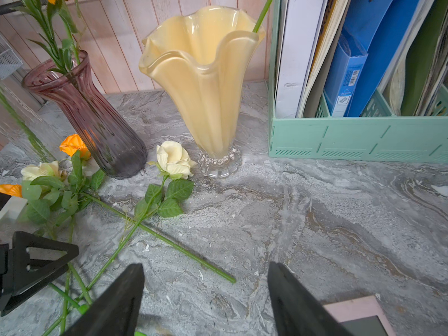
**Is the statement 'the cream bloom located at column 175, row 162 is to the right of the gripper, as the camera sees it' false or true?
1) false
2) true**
1) false

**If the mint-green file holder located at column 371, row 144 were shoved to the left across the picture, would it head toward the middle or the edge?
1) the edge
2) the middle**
2) the middle

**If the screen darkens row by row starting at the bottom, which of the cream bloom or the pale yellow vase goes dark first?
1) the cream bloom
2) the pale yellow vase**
1) the cream bloom

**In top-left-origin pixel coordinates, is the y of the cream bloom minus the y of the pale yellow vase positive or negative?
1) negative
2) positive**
2) positive

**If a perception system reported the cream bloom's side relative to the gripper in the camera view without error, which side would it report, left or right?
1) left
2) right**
1) left

